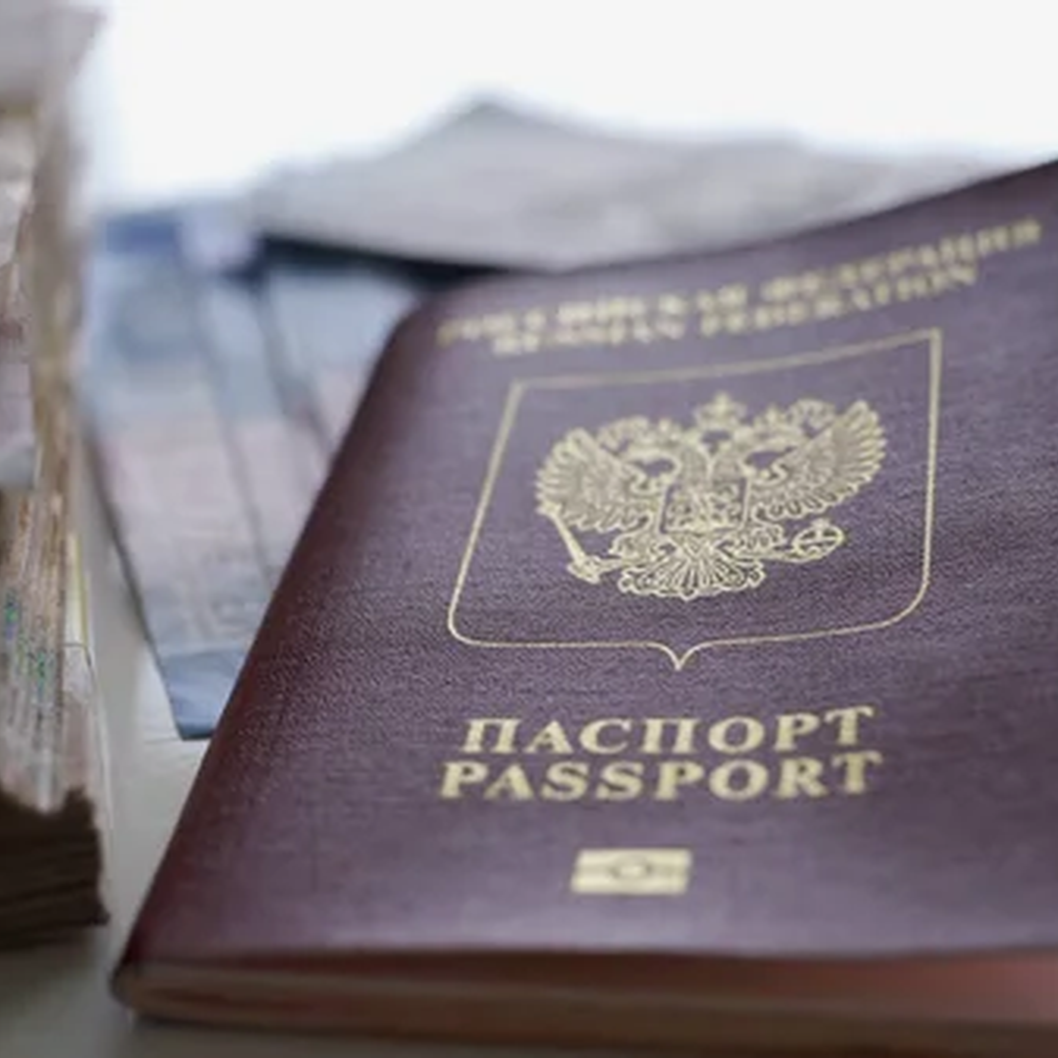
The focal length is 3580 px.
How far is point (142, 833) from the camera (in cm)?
36.2
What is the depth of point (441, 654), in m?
0.355
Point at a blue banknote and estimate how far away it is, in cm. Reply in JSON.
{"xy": [221, 419], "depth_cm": 44.2}
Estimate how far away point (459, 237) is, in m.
0.480
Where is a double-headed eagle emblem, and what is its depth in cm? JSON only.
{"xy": [707, 494], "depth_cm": 37.8}
